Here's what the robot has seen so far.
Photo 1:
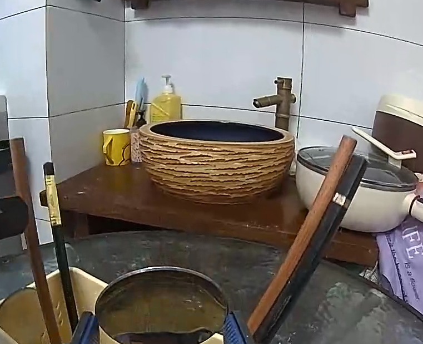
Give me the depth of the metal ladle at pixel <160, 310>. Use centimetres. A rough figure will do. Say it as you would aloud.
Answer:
twelve centimetres
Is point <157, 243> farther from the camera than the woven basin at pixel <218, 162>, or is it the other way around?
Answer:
the woven basin at pixel <218, 162>
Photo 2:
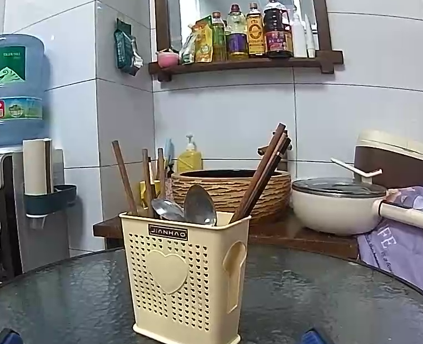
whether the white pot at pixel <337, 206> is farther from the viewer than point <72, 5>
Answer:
no
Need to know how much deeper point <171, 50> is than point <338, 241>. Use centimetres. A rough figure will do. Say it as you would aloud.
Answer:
forty-nine centimetres
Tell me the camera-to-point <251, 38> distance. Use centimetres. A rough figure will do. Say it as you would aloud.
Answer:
one hundred twenty-three centimetres
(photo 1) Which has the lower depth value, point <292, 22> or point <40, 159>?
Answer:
point <40, 159>
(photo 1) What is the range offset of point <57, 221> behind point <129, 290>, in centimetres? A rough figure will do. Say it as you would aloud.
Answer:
eight centimetres
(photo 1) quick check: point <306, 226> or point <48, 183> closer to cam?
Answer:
point <306, 226>
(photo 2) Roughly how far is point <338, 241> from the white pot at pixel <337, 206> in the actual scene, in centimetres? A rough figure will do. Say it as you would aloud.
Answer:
nine centimetres
